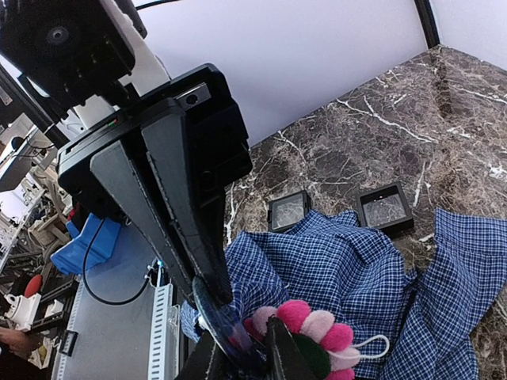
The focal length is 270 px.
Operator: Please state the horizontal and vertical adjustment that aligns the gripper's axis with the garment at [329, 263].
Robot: 8.3cm right; 9.0cm down
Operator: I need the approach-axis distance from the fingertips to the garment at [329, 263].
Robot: 14.0cm
